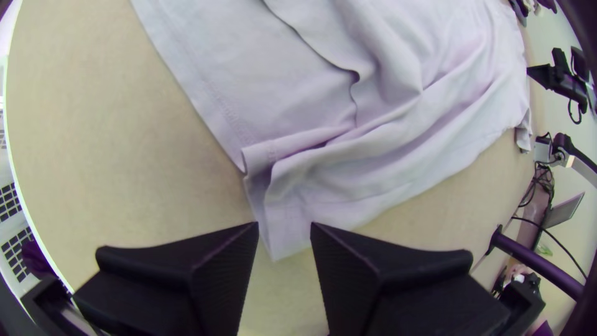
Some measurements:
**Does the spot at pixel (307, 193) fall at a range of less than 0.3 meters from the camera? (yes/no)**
Yes

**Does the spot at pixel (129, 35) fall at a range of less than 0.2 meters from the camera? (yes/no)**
Yes

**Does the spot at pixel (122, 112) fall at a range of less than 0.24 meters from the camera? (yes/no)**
Yes

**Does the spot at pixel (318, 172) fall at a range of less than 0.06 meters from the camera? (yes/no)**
No

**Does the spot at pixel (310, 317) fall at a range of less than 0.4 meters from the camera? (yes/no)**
Yes

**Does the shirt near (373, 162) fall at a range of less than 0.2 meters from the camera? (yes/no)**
Yes

